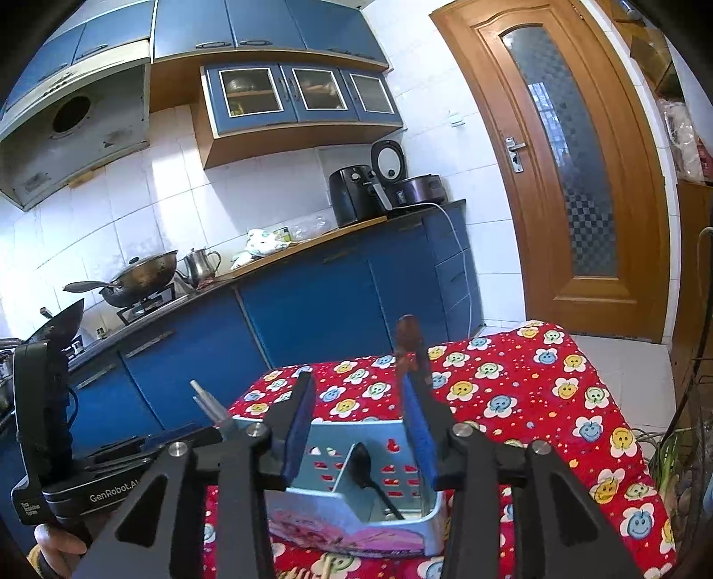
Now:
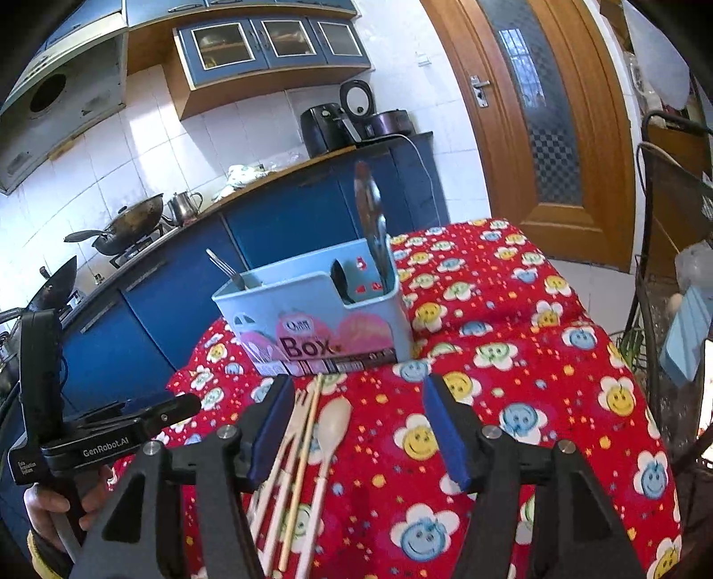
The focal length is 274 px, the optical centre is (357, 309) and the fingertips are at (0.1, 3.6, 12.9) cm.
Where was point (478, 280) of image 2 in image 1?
[534, 437]
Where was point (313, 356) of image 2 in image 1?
[320, 542]
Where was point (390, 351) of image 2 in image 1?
[418, 550]
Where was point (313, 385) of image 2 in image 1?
[320, 566]
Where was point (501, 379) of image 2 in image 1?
out of view
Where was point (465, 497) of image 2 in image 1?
out of view
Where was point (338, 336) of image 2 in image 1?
[355, 537]
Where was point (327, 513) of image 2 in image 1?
out of view
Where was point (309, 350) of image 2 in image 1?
[315, 537]
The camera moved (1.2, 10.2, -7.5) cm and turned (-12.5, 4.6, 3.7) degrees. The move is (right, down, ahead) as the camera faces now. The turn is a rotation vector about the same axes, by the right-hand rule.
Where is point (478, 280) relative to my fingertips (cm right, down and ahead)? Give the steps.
Match in image 1: (534, 437)
Lens distortion: too large to triangulate
Depth ≈ 31.4 cm
Right of the camera ≈ 15.0 cm
Down from the camera ≈ -3.5 cm
From the fingertips = (right, down, depth) - fingertips = (15.0, -3.5, 31.4) - (0.1, 3.6, 12.9) = (14.9, -7.1, 18.5) cm
Is that point where the fingertips would close? no
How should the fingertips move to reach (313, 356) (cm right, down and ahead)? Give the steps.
Match in image 1: (320, 542)
Lens distortion: too large to triangulate
Depth ≈ 26.8 cm
Right of the camera ≈ -4.5 cm
Down from the camera ≈ 4.8 cm
From the fingertips = (right, down, depth) - fingertips = (-4.5, 4.8, 26.8) - (0.1, 3.6, 12.9) = (-4.6, 1.2, 13.9) cm
Is that point where the fingertips would close? no
